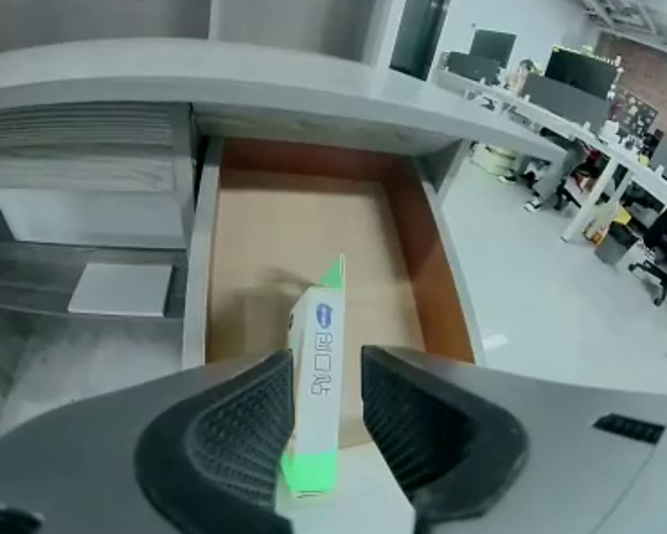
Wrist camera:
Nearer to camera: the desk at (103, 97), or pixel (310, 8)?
The desk at (103, 97) is nearer the lens.
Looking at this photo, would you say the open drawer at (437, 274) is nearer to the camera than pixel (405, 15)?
Yes.
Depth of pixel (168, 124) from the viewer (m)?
I'd say 0.137 m.
